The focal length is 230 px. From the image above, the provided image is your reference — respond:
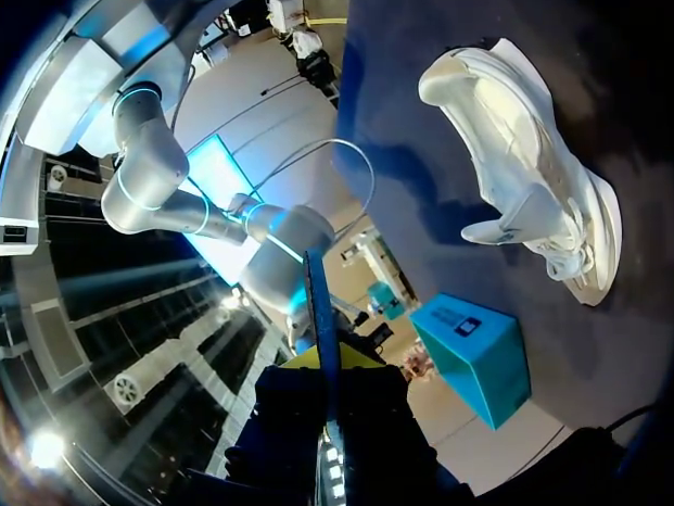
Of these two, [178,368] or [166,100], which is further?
[178,368]

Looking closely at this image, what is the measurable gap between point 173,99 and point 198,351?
208.33 inches

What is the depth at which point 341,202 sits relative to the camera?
2227 mm

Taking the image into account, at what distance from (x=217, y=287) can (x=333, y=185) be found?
5.152m

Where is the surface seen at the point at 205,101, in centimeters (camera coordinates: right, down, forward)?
(-138.7, -162.6, 175.2)

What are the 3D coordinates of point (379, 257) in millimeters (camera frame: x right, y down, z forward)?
(337, 39, 1806)

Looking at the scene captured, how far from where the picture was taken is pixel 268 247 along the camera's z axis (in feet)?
1.188

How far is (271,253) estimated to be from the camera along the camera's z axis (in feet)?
1.170

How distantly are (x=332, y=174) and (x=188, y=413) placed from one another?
15.375 ft

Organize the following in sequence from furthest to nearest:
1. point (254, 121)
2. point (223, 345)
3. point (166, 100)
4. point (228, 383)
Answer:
1. point (223, 345)
2. point (228, 383)
3. point (254, 121)
4. point (166, 100)

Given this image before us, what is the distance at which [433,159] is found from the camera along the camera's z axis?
36.1 centimetres

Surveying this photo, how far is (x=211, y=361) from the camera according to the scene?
4.297 metres

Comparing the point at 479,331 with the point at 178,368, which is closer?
the point at 479,331

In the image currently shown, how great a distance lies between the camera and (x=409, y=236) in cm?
69.6

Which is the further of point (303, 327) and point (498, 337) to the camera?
point (498, 337)

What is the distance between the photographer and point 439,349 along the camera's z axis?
2.329ft

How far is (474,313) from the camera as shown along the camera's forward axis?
0.473 meters

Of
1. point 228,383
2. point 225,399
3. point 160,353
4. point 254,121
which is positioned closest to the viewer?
point 254,121

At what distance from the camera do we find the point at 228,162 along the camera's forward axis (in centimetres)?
139.0

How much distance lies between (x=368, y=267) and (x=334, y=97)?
6.172 feet

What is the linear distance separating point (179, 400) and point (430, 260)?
474.6 centimetres

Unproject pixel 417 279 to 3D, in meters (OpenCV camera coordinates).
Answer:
(0.321, 0.106, 0.876)

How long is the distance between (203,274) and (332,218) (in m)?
5.007
